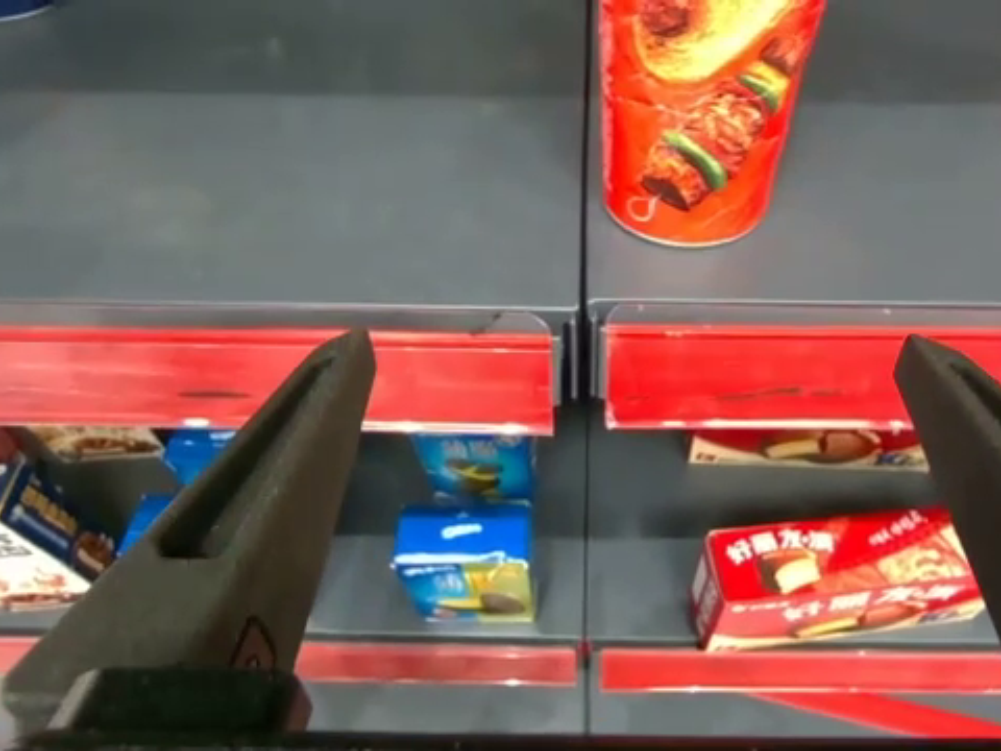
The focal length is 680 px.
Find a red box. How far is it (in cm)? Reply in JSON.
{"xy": [799, 580], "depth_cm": 48.7}
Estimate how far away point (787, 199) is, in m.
0.277
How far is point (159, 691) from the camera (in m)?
0.060
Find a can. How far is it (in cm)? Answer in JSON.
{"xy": [703, 59], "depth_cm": 20.5}
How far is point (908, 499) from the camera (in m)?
0.634
